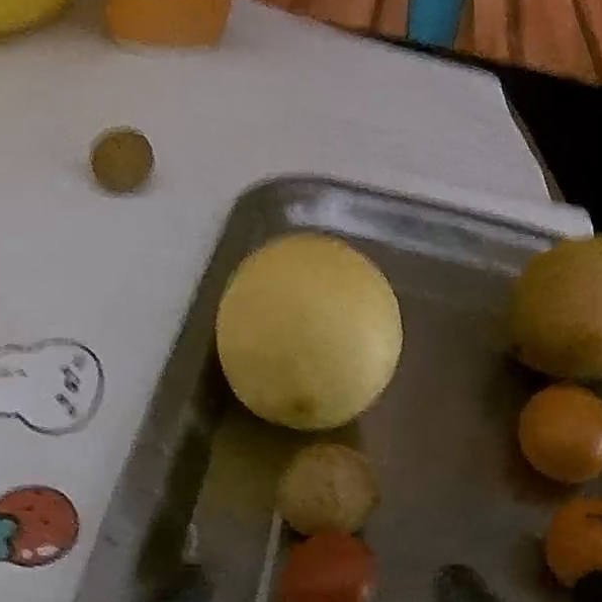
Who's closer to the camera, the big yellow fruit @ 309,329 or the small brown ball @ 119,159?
The big yellow fruit

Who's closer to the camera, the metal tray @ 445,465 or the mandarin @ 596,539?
The mandarin

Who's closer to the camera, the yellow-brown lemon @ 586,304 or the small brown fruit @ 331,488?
The small brown fruit

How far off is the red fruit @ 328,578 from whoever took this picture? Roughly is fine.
18 centimetres

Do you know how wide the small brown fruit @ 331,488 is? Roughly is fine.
3 centimetres

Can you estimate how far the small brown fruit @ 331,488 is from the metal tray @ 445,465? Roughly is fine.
6 centimetres

